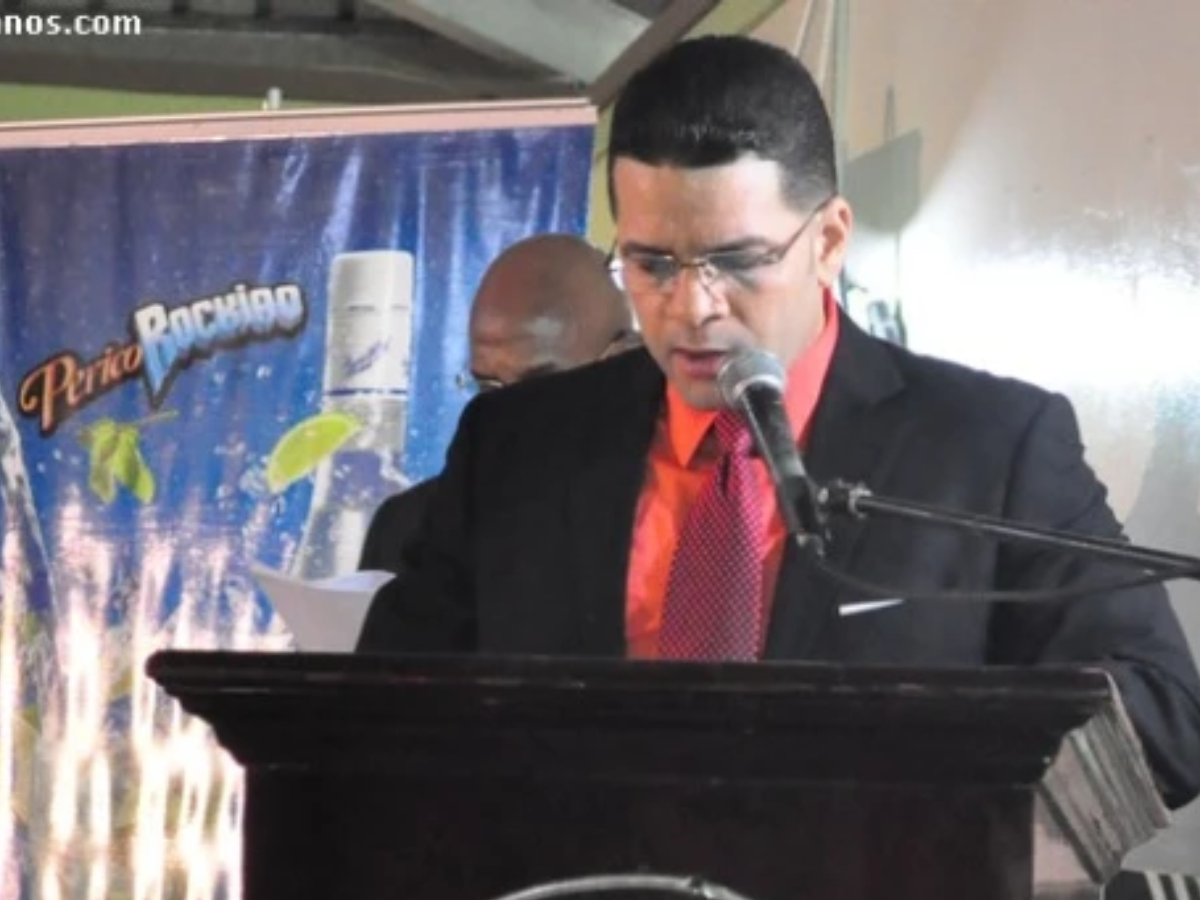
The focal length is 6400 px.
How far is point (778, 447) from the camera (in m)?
4.784
